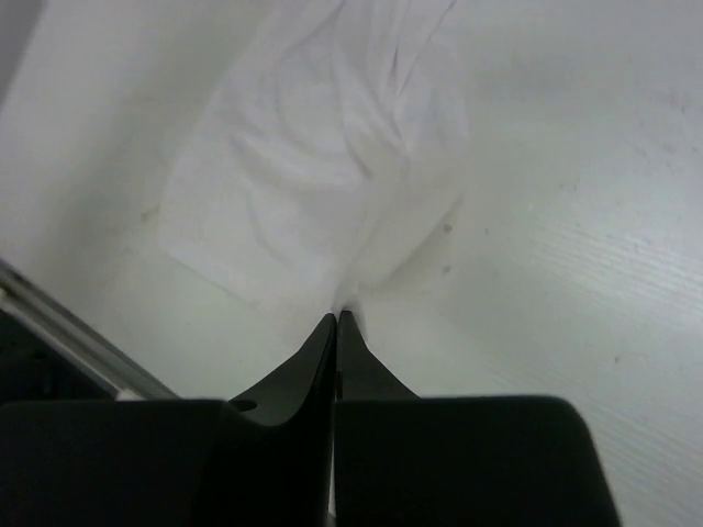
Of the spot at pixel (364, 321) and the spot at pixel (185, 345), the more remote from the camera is the spot at pixel (185, 345).
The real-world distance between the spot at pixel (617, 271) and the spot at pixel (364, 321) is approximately 0.157 m.
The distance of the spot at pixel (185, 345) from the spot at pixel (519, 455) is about 0.358 m.
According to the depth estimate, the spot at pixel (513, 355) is 0.260 m from the camera.
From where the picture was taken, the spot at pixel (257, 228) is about 0.339 m away.
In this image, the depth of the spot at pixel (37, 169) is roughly 0.452 m.
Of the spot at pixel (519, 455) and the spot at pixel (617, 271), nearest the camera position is the spot at pixel (519, 455).
